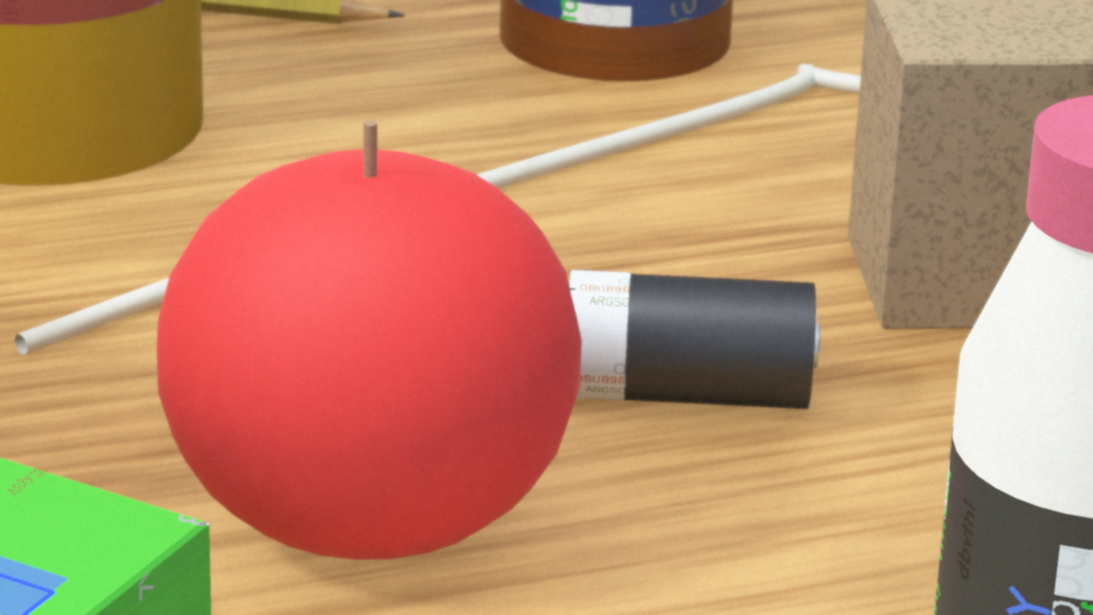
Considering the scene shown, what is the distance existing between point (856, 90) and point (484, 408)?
266 millimetres

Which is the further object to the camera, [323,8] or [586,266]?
[323,8]

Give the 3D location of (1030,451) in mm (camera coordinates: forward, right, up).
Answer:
(462, 71, -21)

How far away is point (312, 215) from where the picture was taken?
559 mm

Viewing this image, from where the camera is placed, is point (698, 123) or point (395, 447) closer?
point (395, 447)

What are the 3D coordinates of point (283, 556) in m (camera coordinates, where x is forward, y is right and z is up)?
(0.591, -0.049, -0.046)

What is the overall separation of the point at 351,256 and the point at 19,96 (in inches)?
7.71

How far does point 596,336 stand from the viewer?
633 millimetres

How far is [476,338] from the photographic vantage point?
55.4 cm

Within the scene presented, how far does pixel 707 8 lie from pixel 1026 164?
0.512ft

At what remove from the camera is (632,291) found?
63.7 centimetres

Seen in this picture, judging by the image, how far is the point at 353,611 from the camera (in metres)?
0.574

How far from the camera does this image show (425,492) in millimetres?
558

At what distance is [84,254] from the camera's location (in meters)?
0.703

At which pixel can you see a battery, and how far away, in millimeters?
(696,339), 633 millimeters

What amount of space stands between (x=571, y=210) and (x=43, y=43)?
0.415ft

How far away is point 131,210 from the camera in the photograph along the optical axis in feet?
2.374
